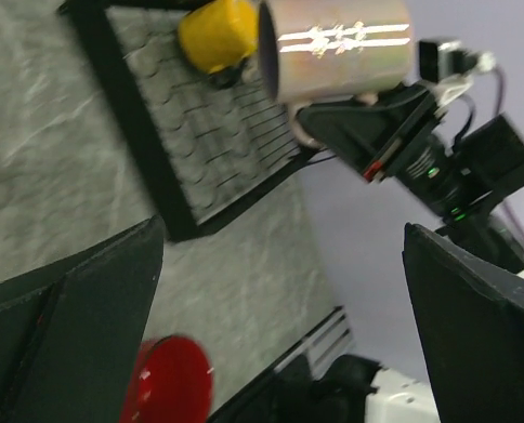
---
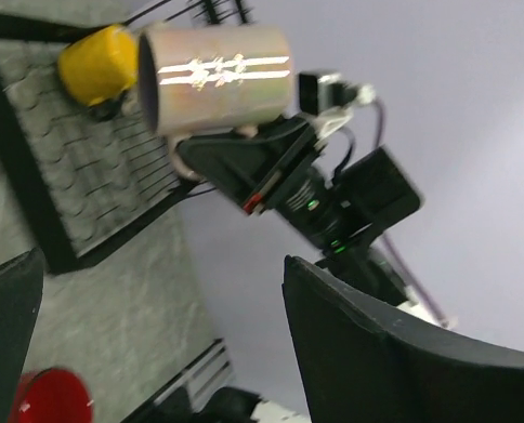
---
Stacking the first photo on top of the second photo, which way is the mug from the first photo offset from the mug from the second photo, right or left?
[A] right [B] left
A
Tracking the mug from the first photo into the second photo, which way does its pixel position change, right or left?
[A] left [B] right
A
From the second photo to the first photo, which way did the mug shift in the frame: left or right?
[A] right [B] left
A
